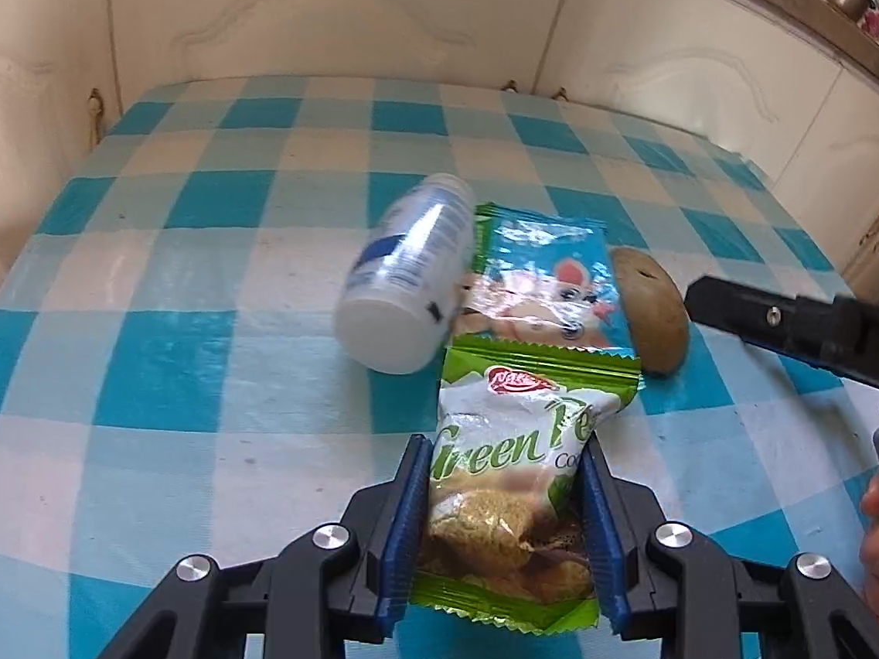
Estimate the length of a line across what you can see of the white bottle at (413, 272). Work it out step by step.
Physical span: about 3.8 cm
Endpoints: (360, 252), (459, 290)
Span in pixels = sqrt((459 - 360)^2 + (290 - 252)^2) = 106 px
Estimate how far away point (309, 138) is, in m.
0.274
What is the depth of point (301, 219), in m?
0.220
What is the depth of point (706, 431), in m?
0.193
